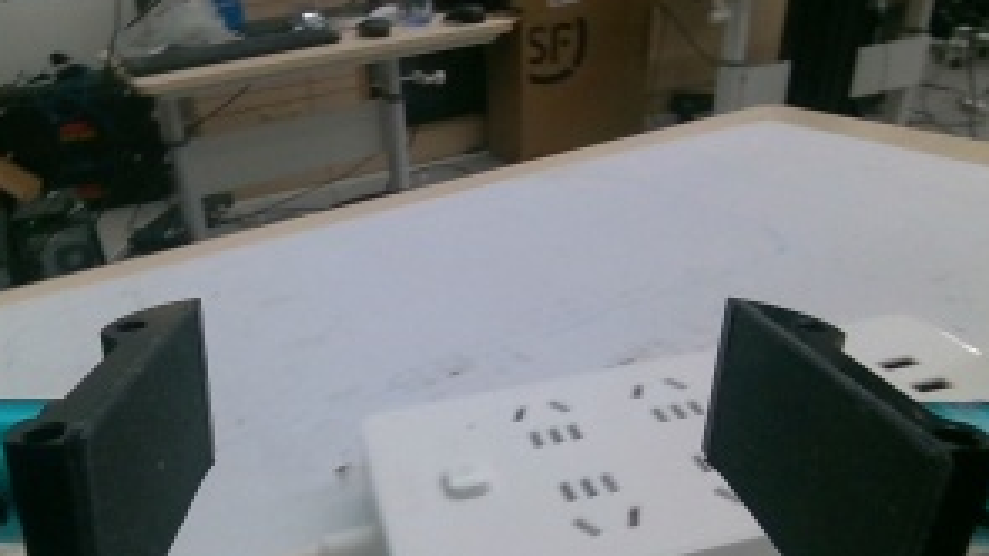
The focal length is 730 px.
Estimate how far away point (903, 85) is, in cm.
238.3
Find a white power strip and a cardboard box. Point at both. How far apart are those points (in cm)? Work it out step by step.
White power strip: pixel (574, 544), depth ≈ 19.2 cm
Cardboard box: pixel (571, 61), depth ≈ 256.6 cm
Gap across the image ≈ 118.1 cm
Depth gap = 256.6 - 19.2 = 237.4 cm
Distance = √(gap across the image² + depth gap²) = √(118.1² + 237.4²) = 265.2 cm
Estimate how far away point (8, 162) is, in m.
2.540
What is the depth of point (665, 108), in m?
2.838
